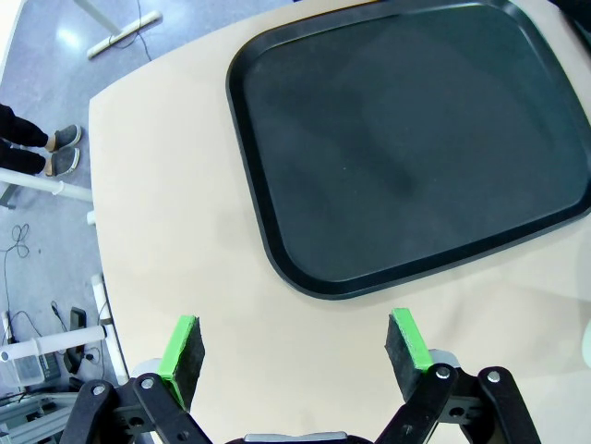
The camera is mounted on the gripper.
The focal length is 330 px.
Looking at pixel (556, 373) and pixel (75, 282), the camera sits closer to pixel (556, 373).
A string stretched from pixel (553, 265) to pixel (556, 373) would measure 0.108 m.
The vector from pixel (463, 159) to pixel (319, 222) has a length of 0.141 m.
